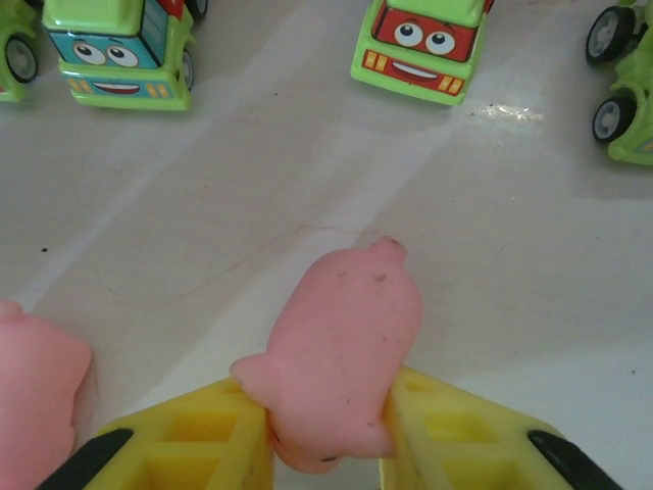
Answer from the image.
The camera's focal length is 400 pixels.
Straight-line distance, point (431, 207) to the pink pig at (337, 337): 46 mm.
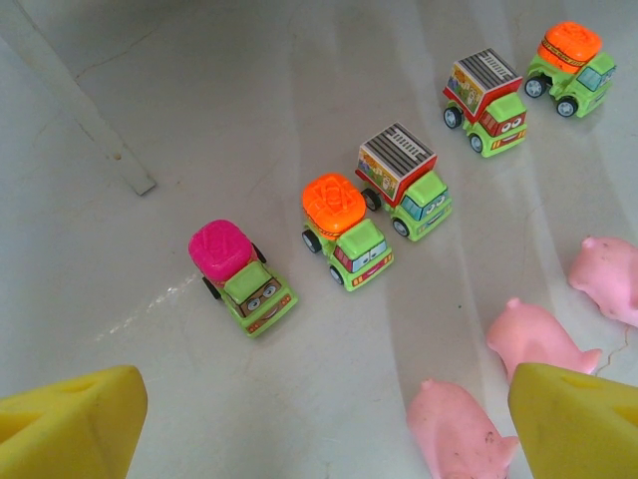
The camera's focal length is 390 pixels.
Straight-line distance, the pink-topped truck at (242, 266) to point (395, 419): 95 mm.
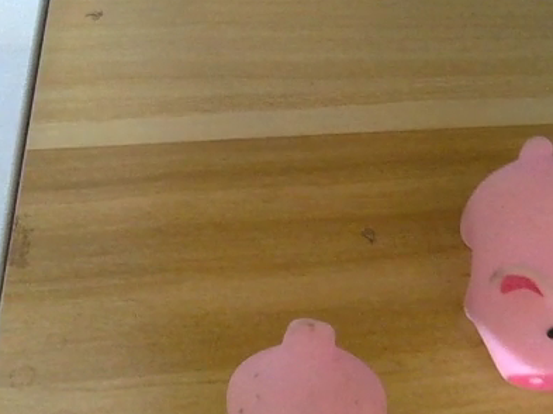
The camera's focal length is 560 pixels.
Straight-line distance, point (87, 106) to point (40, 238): 40 mm.
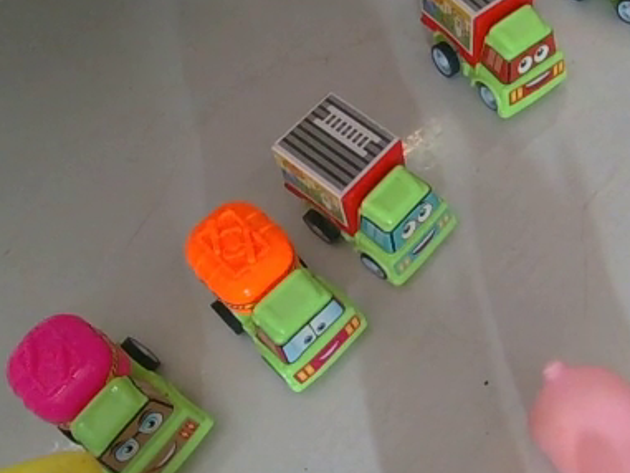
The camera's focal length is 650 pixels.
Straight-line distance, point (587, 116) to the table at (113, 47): 190 mm.
